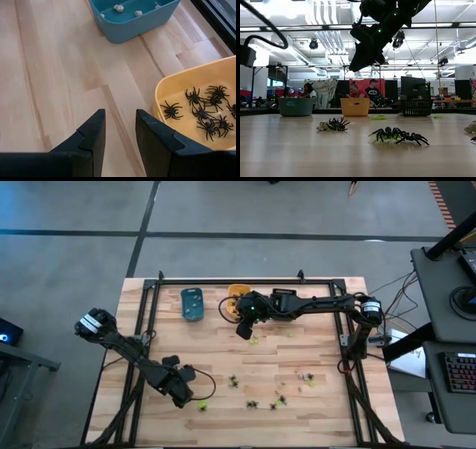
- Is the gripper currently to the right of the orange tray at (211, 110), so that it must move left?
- nope
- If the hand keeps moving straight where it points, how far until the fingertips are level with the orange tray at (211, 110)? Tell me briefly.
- Still 5 inches.
